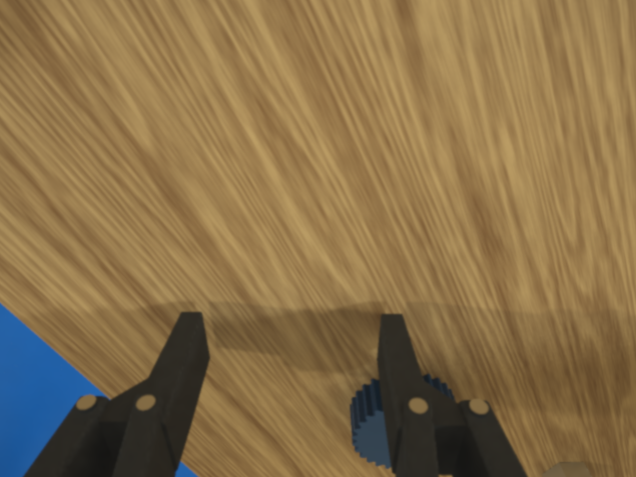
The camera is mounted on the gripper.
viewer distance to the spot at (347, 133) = 12.2cm
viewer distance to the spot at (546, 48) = 11.1cm
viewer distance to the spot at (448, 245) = 14.2cm
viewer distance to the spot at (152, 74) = 11.4cm
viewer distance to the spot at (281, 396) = 18.1cm
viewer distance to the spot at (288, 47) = 11.0cm
